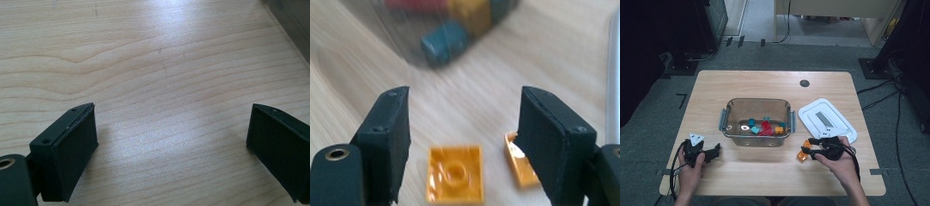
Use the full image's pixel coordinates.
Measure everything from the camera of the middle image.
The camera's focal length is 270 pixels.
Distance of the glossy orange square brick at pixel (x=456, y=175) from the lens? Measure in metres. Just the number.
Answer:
0.163
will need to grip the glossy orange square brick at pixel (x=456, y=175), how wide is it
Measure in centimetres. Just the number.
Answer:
3.3
